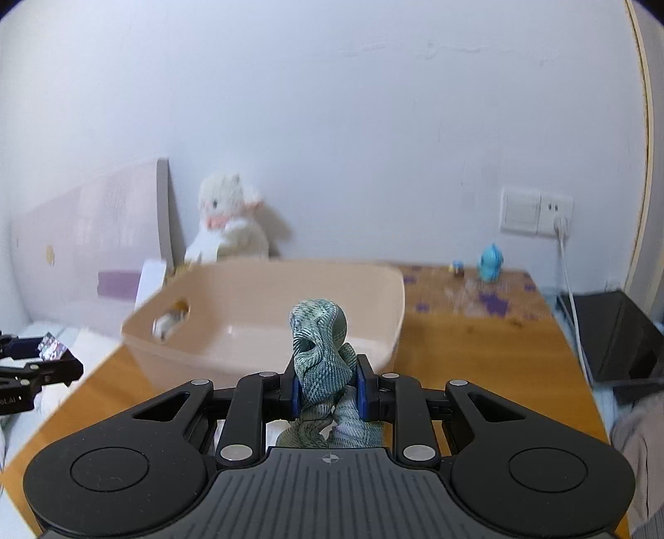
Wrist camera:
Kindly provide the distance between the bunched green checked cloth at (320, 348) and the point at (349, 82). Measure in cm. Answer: approx 58.4 centimetres
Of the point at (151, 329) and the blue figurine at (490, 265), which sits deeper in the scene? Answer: The blue figurine at (490, 265) is the farther one.
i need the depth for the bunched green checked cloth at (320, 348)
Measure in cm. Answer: Somewhere near 11.8 centimetres.
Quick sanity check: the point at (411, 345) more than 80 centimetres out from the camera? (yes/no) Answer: No
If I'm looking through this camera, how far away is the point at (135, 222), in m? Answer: Somewhere near 0.706 metres.
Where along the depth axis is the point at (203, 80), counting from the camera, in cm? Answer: Its depth is about 55.8 centimetres.
